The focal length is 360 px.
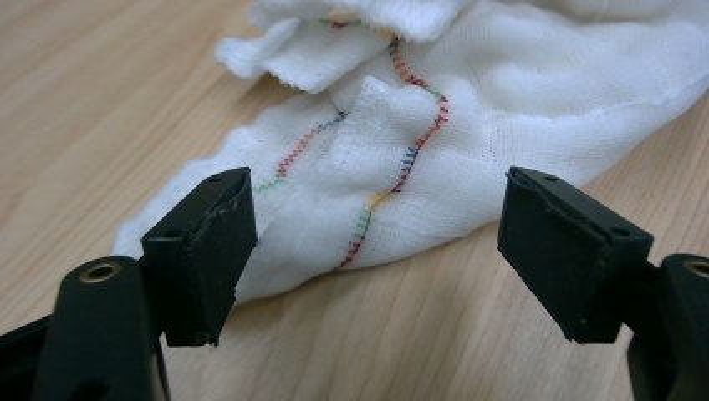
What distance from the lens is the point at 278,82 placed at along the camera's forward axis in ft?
0.536

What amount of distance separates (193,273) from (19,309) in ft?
0.321

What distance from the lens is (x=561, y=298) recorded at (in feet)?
0.246

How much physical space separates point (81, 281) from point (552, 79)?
153 mm

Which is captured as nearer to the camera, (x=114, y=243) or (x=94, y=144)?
(x=114, y=243)

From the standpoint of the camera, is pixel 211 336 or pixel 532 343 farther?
pixel 532 343

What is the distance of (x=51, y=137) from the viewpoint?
0.500ft

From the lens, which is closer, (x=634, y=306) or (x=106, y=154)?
(x=634, y=306)

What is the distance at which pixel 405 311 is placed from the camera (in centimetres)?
11.6

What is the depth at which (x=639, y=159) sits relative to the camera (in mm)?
140

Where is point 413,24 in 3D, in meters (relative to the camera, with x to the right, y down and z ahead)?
(0.017, -0.050, 0.102)

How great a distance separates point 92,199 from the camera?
138mm

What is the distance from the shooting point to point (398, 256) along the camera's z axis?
12.0 centimetres

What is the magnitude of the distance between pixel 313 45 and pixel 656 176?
0.448ft

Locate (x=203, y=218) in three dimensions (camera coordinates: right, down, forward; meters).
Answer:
(-0.031, 0.004, 0.074)

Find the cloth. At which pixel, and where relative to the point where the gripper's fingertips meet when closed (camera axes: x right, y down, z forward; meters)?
(435,142), offset (0.013, -0.023, -0.007)

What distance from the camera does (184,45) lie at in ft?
0.579
